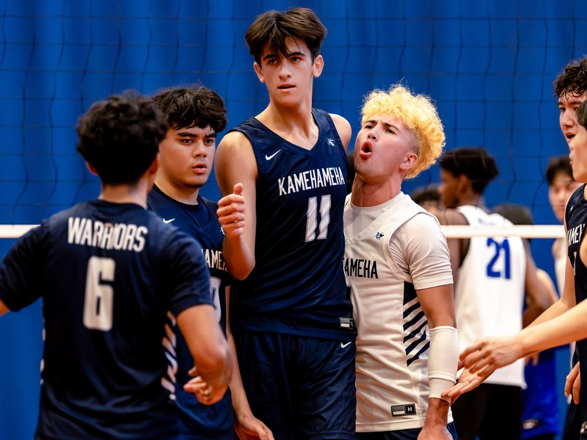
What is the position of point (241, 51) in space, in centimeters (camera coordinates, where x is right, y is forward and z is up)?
(-41, 1294, 133)

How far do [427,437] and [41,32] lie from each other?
7.80 metres

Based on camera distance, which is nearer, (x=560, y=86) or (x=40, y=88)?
(x=560, y=86)

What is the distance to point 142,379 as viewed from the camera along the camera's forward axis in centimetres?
418

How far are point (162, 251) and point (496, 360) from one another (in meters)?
1.06

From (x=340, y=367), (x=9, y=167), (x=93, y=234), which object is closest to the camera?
(x=93, y=234)

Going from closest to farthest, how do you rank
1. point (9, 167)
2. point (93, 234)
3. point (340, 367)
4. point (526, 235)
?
point (93, 234) < point (340, 367) < point (526, 235) < point (9, 167)

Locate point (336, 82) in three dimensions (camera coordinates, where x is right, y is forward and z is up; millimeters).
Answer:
(340, 13005, 1089)

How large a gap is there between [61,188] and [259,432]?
727 centimetres

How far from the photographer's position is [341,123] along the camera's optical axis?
6.55 meters

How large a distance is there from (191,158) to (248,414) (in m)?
0.91

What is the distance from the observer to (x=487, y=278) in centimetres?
993

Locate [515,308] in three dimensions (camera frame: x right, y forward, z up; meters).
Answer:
(1.35, 9.99, -0.54)

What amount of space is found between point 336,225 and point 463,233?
3466 millimetres

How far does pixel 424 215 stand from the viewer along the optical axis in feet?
20.1

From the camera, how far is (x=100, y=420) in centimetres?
411

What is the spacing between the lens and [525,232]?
9.61m

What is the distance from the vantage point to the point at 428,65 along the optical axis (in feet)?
43.1

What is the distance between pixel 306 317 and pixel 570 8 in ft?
26.7

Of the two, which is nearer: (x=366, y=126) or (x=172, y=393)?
(x=172, y=393)

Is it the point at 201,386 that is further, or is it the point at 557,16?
the point at 557,16

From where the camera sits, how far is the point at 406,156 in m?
6.39

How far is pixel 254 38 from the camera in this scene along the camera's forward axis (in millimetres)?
5998
